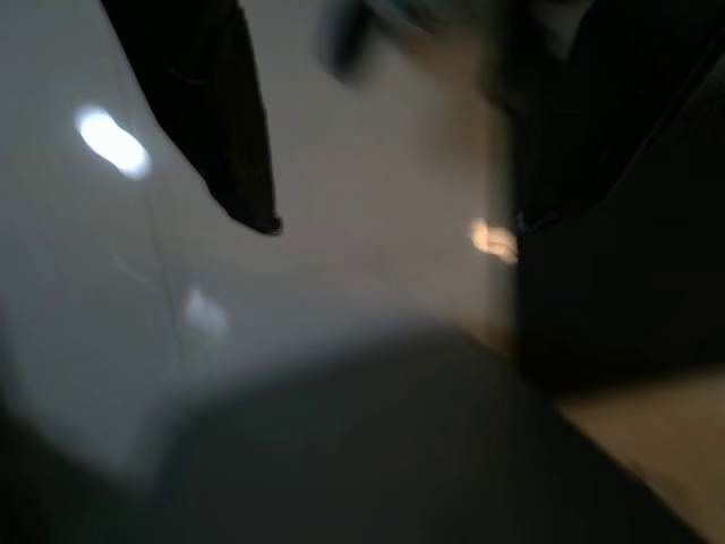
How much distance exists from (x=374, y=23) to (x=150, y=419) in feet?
2.542

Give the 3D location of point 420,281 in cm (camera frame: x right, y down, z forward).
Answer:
(10.9, 0.1, 84.2)

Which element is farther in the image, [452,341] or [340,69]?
[452,341]

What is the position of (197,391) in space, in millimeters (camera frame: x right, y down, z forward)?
(-304, 204, 824)

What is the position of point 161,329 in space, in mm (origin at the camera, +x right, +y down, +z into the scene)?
(-346, 83, 768)

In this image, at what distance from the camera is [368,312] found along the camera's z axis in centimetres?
84.7

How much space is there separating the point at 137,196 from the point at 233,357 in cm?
32.8

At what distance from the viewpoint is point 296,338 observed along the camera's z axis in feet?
2.755

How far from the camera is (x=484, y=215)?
81.7 centimetres

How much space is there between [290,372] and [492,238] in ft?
1.501

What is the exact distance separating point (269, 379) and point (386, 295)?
0.902ft

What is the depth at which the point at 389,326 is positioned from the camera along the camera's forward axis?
2.832ft

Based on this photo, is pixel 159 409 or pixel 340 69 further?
pixel 159 409

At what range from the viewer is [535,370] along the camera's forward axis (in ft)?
3.158

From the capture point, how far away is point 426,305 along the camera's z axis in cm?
85.9

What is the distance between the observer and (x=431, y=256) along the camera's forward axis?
830mm

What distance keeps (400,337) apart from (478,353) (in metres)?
0.157

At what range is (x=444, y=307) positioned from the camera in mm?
867

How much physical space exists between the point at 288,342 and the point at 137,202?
352mm

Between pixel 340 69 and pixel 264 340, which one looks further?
pixel 264 340

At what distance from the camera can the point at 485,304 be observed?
2.878 feet
